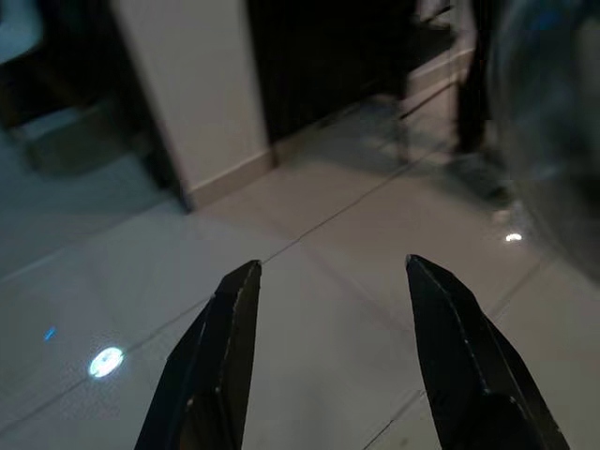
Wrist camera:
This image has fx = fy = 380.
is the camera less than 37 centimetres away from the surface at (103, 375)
No.
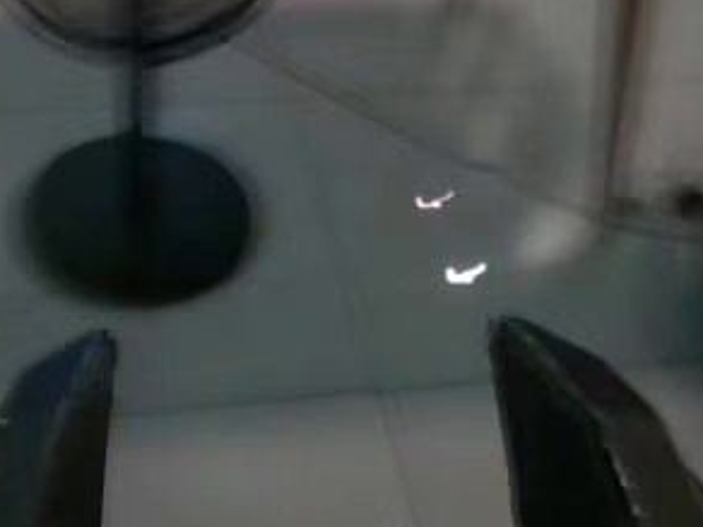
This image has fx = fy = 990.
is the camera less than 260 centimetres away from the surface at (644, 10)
Yes.
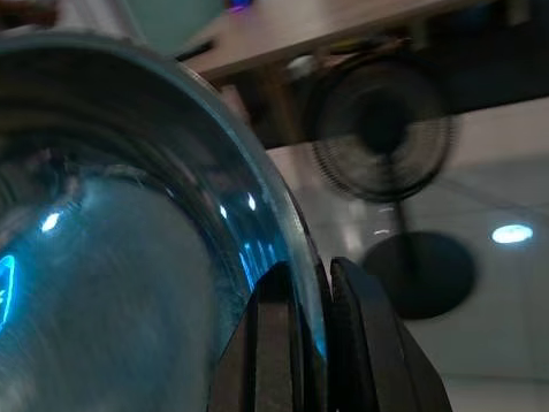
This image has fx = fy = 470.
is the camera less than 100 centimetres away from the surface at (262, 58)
Yes.
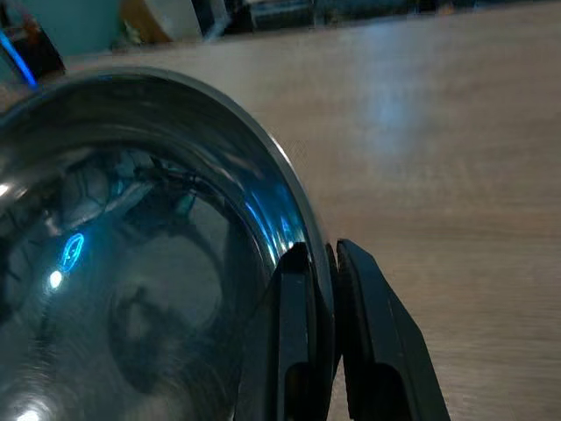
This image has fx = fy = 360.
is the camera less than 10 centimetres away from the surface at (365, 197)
No.
